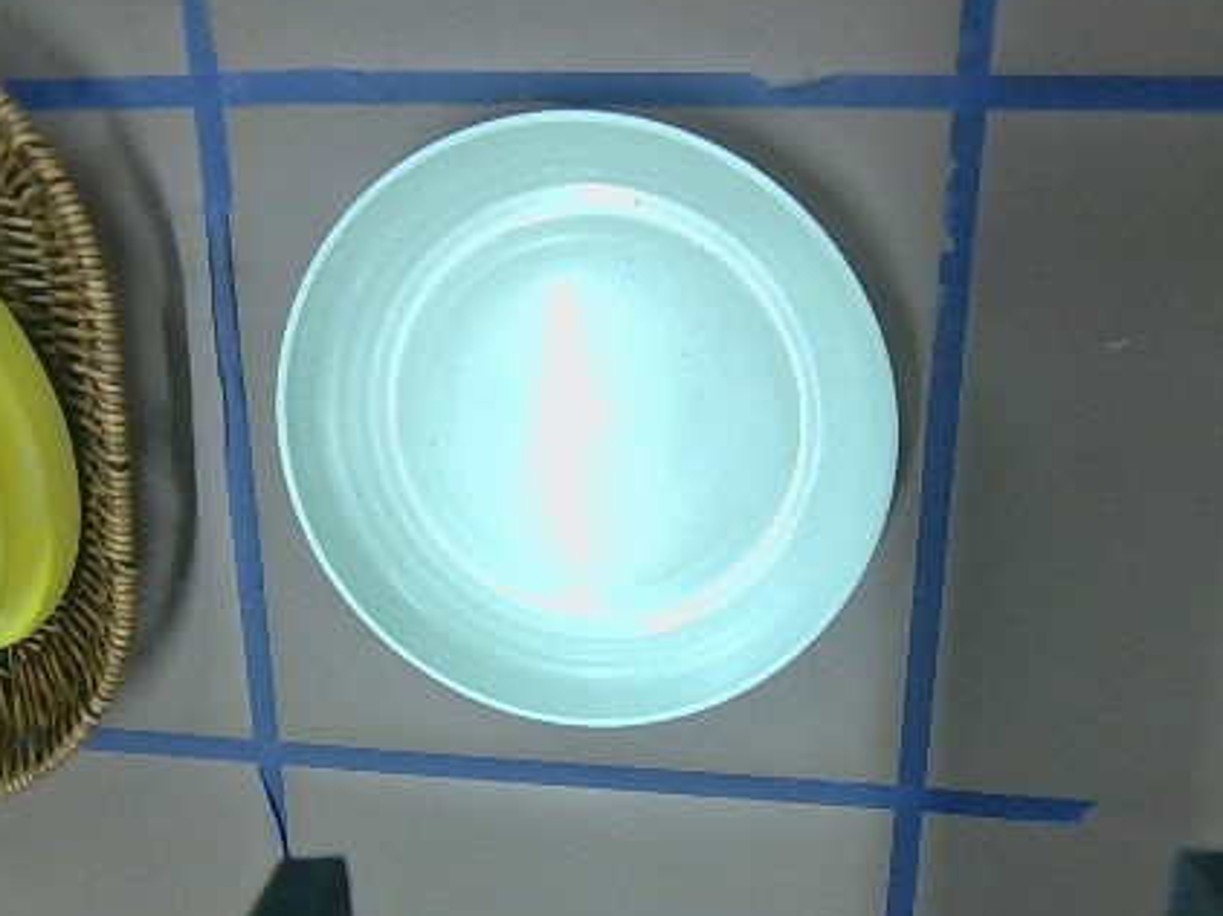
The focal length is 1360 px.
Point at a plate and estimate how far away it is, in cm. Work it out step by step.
Pixel: (586, 410)
Endpoints: (305, 276), (868, 558)
Span in the image = √((868 − 305)² + (558 − 276)²) = 630 px
Actual span ≈ 19.6 cm
Depth = focal length × actual span / span in the image = 1360 × 19.6 / 630 = 42.3 cm
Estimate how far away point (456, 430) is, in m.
0.446
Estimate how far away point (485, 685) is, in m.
0.457
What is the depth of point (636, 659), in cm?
45.7
